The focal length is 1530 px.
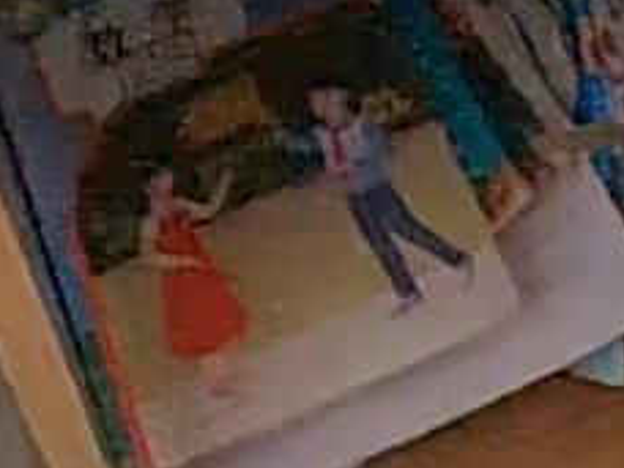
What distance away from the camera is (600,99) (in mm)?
676

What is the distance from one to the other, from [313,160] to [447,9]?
94mm

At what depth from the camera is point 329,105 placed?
2.268 feet

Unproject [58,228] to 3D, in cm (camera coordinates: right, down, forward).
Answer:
(-11.7, -0.3, 71.4)

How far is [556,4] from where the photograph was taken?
68.3 cm

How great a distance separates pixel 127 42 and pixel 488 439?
25.6 cm

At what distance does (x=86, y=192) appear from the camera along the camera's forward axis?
709 mm

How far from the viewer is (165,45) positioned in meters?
0.722

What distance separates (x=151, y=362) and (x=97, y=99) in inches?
5.07

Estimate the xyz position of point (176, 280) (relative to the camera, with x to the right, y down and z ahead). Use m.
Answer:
(-0.060, 0.020, 0.684)

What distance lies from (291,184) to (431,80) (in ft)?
0.258

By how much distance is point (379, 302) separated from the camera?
67.4 cm

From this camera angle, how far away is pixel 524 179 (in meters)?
0.685

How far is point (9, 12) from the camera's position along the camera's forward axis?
0.739 meters

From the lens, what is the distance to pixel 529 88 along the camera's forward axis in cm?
68.7

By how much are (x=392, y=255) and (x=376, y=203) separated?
26 millimetres

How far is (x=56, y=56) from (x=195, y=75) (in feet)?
0.234

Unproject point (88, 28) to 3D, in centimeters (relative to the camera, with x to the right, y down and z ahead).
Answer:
(-10.7, -9.8, 73.2)
